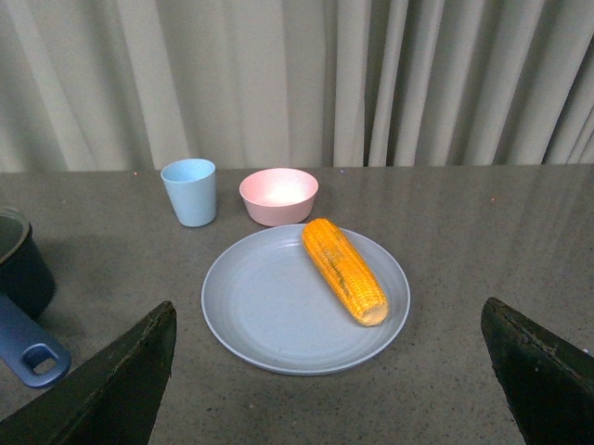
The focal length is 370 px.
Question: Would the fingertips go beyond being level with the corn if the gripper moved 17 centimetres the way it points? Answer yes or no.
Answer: no

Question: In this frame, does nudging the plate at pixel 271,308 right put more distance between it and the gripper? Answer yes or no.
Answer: no

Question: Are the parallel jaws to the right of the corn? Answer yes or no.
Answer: no

